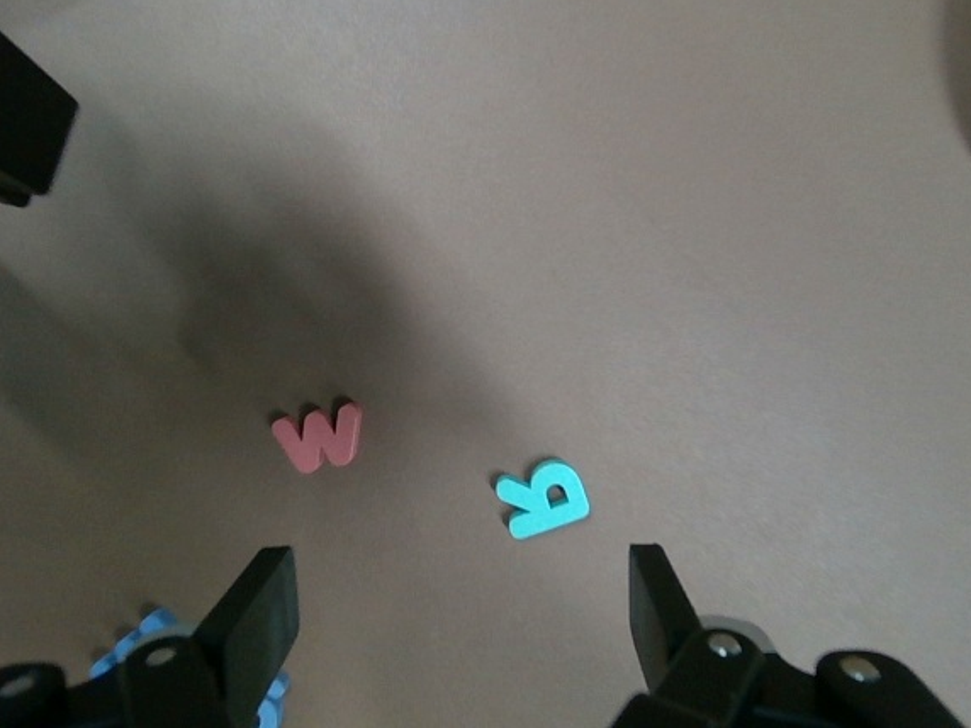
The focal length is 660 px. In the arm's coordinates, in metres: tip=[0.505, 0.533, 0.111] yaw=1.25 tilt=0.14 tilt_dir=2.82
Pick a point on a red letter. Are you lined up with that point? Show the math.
Red letter: pixel (318, 433)
Spot straight below the gripper: (478, 470)
Error right in the image ≈ -0.066 m
Error up in the image ≈ 0.017 m
Image right, in the arm's axes = (cos(yaw), sin(yaw)) = (cos(1.25), sin(1.25)) = (0.315, 0.949)
Image up, in the arm's axes = (-sin(yaw), cos(yaw)) = (-0.949, 0.315)
Move = error right × image right + error up × image up = -0.066 × (0.315, 0.949) + 0.017 × (-0.949, 0.315) = (-0.037, -0.057) m
Target = tip + move = (0.505, 0.533) + (-0.037, -0.057) = (0.468, 0.476) m
Distance to move = √((-0.037)² + (-0.057)²) = 0.068 m
Lined up (within 0.02 m)? 0.068 ≥ 0.02, so no
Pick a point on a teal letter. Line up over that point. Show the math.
Teal letter: pixel (542, 499)
Spot straight below the gripper: (478, 470)
Error right in the image ≈ 0.027 m
Error up in the image ≈ -0.011 m
Image right, in the arm's axes = (cos(yaw), sin(yaw)) = (cos(1.25), sin(1.25)) = (0.315, 0.949)
Image up, in the arm's axes = (-sin(yaw), cos(yaw)) = (-0.949, 0.315)
Move = error right × image right + error up × image up = 0.027 × (0.315, 0.949) + (-0.011) × (-0.949, 0.315) = (0.019, 0.022) m
Target = tip + move = (0.505, 0.533) + (0.019, 0.022) = (0.524, 0.555) m
Distance to move = √(0.019² + 0.022²) = 0.029 m
Lined up already (within 0.02 m)? 0.029 ≥ 0.02, so no
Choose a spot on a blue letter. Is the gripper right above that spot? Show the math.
Blue letter: pixel (145, 625)
Spot straight below the gripper: (478, 470)
Error right in the image ≈ -0.138 m
Error up in the image ≈ -0.061 m
Image right, in the arm's axes = (cos(yaw), sin(yaw)) = (cos(1.25), sin(1.25)) = (0.315, 0.949)
Image up, in the arm's axes = (-sin(yaw), cos(yaw)) = (-0.949, 0.315)
Move = error right × image right + error up × image up = -0.138 × (0.315, 0.949) + (-0.061) × (-0.949, 0.315) = (0.014, -0.150) m
Target = tip + move = (0.505, 0.533) + (0.014, -0.150) = (0.519, 0.383) m
Distance to move = √(0.014² + (-0.150)²) = 0.151 m
Lined up (within 0.02 m)? 0.151 ≥ 0.02, so no
